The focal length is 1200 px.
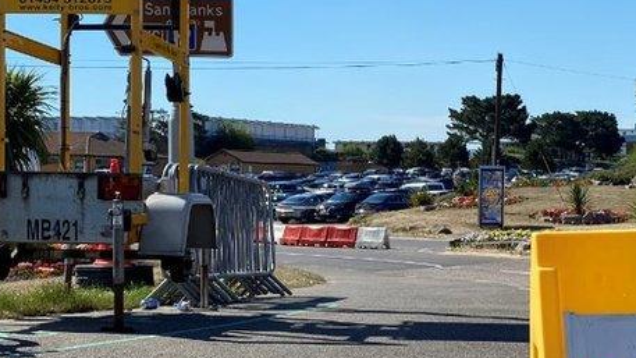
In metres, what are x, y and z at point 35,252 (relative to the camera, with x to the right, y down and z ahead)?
(-2.41, 0.64, 10.54)

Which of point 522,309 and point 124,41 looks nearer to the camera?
point 522,309

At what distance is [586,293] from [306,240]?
3258 centimetres

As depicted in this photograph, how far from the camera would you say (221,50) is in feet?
61.3

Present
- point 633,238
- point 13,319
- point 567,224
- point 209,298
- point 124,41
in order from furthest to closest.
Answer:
point 567,224 > point 124,41 > point 209,298 > point 13,319 > point 633,238

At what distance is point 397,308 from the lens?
1200 cm

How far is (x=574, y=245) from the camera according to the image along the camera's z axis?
3514 millimetres

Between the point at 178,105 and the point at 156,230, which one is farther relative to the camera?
the point at 178,105

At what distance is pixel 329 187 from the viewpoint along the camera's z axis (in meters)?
72.6

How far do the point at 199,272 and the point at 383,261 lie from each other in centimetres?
1483

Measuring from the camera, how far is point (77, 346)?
7.97m

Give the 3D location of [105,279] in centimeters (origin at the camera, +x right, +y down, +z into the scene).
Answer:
(-231, 110, 1336)

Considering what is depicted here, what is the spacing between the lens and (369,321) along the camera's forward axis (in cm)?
1054

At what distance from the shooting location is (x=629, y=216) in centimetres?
3889

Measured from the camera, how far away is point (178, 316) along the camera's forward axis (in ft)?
34.4

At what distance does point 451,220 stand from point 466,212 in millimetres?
2661

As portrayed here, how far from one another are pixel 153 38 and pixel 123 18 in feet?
9.74

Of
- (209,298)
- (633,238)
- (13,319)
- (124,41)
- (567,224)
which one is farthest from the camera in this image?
(567,224)

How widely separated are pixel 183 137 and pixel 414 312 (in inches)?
129

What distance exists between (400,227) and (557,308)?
40020 mm

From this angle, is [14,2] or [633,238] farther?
[14,2]

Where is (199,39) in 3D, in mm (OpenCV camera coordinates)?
(-1806, -2139, 18855)

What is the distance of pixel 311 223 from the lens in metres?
49.6
